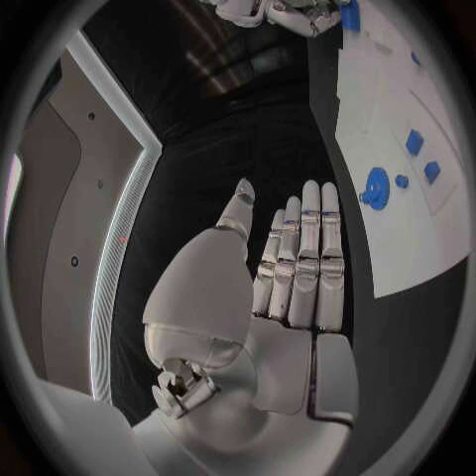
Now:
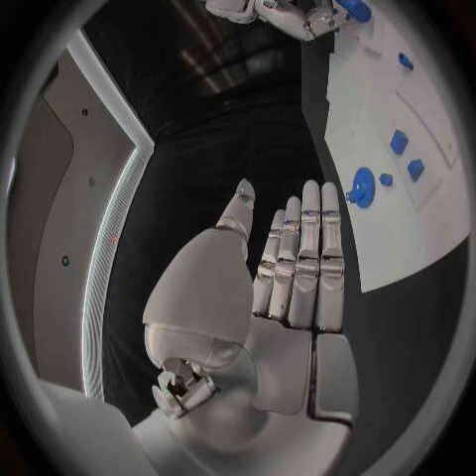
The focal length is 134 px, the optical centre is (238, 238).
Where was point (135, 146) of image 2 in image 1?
[143, 148]
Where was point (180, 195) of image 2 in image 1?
[189, 196]
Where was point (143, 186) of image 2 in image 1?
[151, 188]
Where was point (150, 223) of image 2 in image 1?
[158, 224]
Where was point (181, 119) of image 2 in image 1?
[189, 120]
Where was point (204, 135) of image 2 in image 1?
[212, 135]
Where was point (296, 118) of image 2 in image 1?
[304, 116]
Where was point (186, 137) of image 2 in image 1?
[194, 138]
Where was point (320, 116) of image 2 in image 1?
[330, 114]
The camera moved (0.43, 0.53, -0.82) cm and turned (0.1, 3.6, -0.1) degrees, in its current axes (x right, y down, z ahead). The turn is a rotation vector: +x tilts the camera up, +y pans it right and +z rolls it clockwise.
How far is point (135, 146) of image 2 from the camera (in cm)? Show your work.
Match in image 1: (143, 148)
Lens distortion: too large to triangulate
Depth by eye ≈ 125.9 cm
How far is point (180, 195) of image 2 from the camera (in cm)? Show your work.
Match in image 1: (189, 196)
Lens distortion: too large to triangulate
Depth by eye ≈ 100.9 cm
